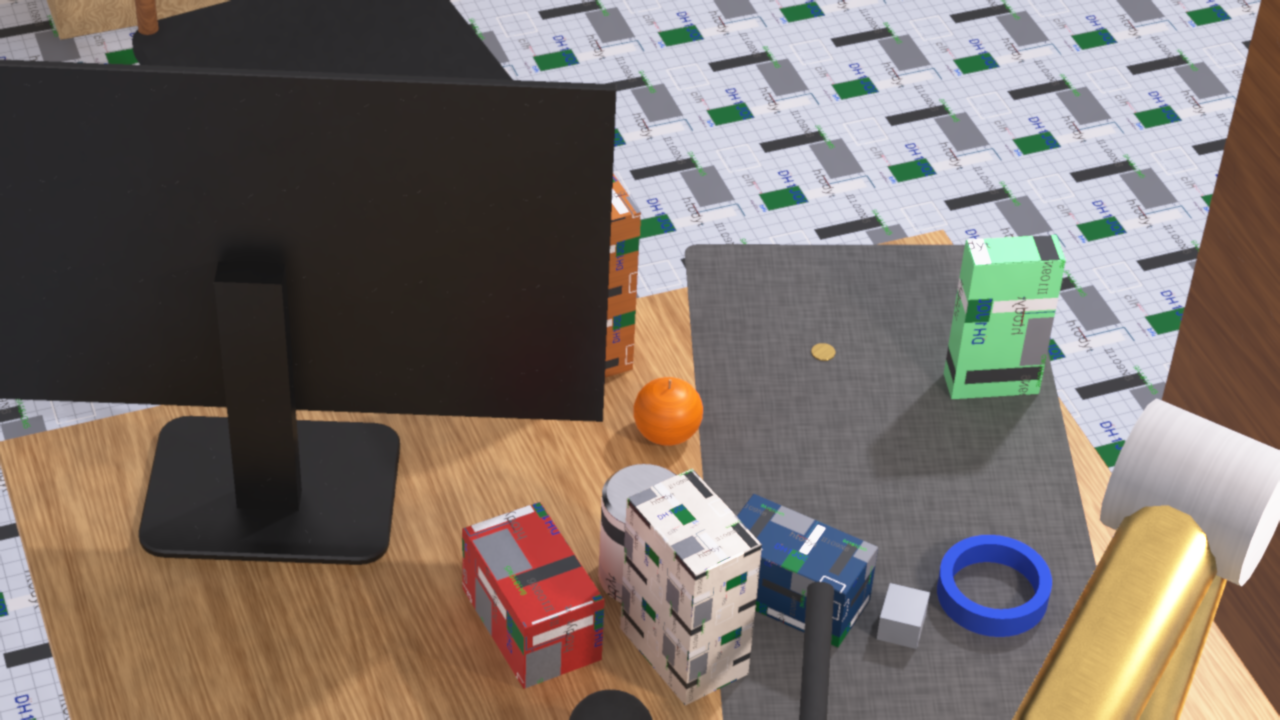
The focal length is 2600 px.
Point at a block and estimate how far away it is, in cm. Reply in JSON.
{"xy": [903, 615], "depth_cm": 221.9}
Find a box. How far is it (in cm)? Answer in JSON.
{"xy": [532, 594], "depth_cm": 215.4}
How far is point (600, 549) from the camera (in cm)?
224.0
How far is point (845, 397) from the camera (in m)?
2.451
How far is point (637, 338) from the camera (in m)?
2.499
